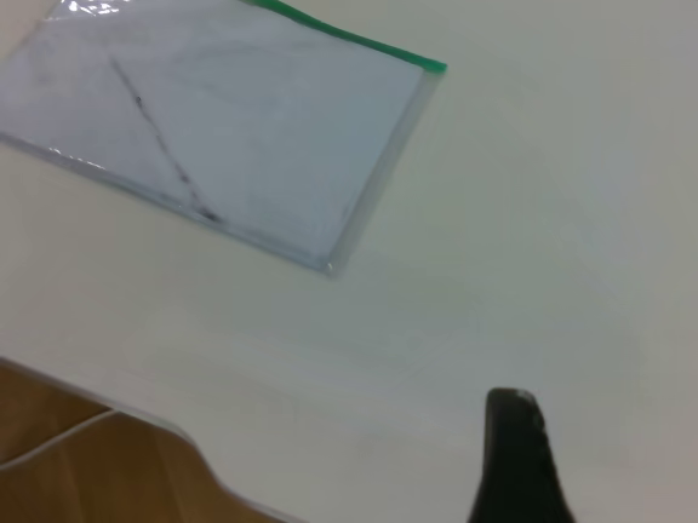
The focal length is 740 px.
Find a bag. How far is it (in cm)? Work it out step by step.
Position in the image: (229, 122)
Endpoints: (38, 21), (389, 176)
Apparent size = √((389 − 38)² + (176 − 21)²) = 384 px
Real size ≈ 32.8 cm
Depth = focal length × real size ÷ apparent size = 740 × 32.8 ÷ 384 = 63.2 cm
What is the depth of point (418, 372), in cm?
49.7
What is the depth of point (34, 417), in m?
1.320
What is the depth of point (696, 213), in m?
0.590
